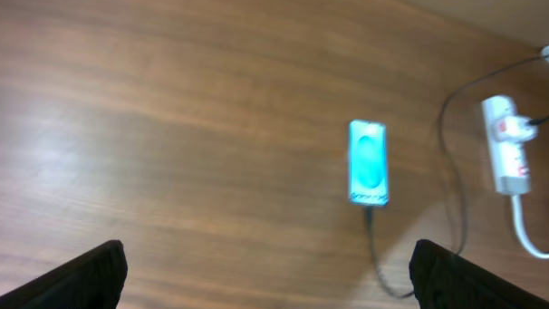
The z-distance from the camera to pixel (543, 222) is 59.7cm.
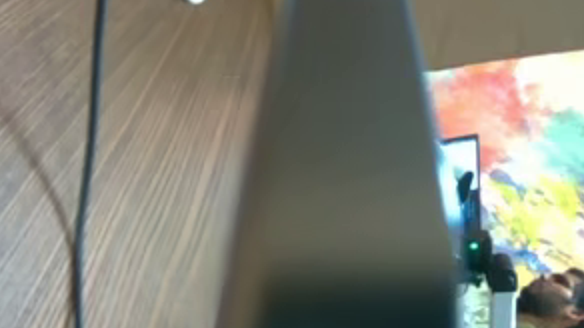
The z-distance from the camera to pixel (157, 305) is 39.1cm.
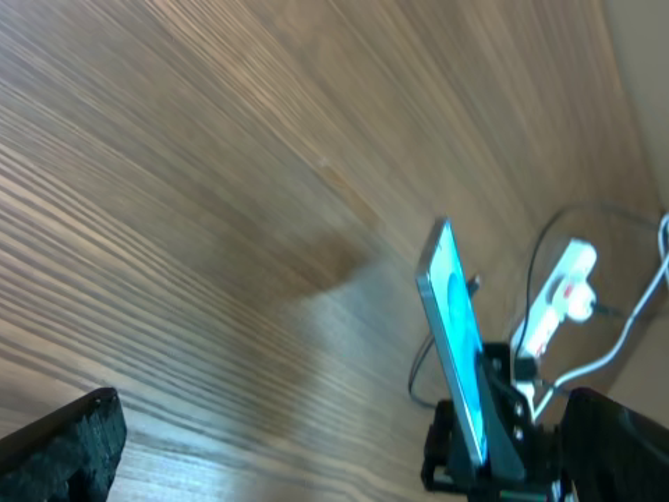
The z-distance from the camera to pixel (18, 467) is 6.6cm.
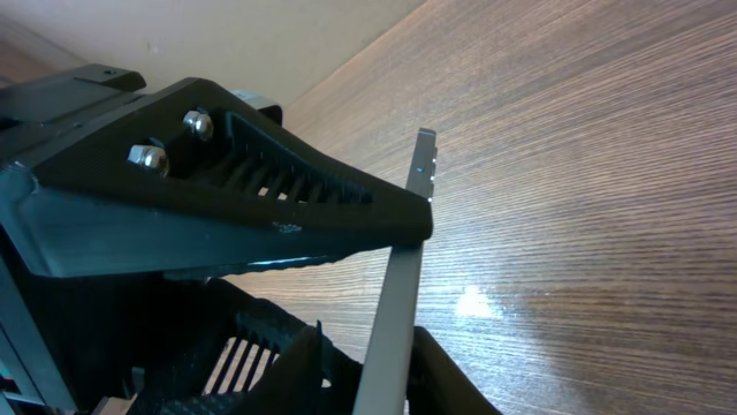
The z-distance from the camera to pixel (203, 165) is 9.3cm.
